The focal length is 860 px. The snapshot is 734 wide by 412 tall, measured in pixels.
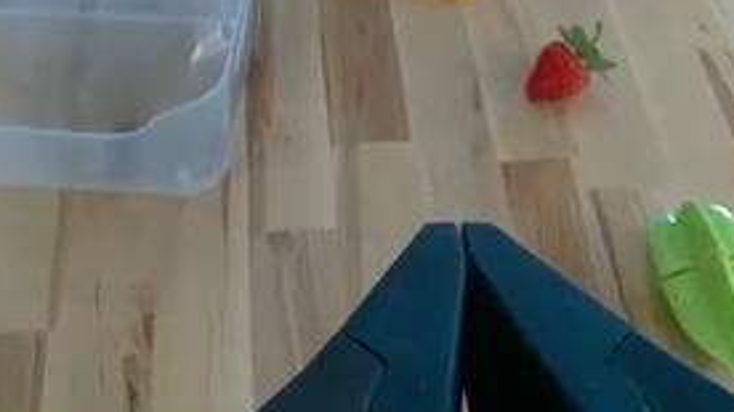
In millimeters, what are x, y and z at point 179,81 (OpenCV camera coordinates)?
(-104, -70, 478)

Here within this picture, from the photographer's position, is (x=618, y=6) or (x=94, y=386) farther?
(x=618, y=6)

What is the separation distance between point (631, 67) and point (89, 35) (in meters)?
0.315

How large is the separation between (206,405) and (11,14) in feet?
0.862

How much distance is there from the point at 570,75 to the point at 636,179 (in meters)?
0.066

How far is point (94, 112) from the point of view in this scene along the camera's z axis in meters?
0.465

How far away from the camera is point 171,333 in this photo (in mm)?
404

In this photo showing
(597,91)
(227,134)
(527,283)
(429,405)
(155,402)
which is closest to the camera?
(429,405)

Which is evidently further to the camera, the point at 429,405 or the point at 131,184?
the point at 131,184

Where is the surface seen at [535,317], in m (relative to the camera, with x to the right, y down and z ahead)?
(0.015, 0.010, 0.079)

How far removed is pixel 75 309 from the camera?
0.407 m

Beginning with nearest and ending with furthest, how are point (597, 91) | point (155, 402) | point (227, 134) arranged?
point (155, 402), point (227, 134), point (597, 91)

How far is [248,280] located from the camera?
16.50 inches

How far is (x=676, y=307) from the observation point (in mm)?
403

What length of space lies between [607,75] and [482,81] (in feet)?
0.242

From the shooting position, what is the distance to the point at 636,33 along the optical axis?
1.680 ft

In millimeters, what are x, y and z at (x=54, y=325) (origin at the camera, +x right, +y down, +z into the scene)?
(-142, 54, 403)

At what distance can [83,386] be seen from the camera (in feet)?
1.279

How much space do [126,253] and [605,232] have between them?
0.780ft

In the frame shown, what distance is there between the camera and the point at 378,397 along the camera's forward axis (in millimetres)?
65

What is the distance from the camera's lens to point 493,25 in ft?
1.673

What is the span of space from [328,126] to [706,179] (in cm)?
20.4

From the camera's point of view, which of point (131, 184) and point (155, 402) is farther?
point (131, 184)
